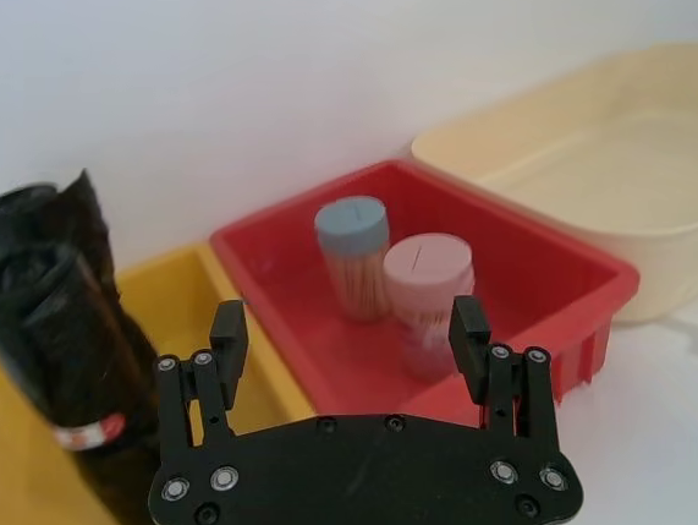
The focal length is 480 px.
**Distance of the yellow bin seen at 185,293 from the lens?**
roughly 0.372 metres

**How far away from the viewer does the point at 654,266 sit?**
roughly 0.309 metres

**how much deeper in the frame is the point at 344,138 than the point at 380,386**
roughly 0.108 metres

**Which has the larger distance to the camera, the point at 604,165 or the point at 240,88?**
the point at 604,165

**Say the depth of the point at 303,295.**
roughly 0.410 metres

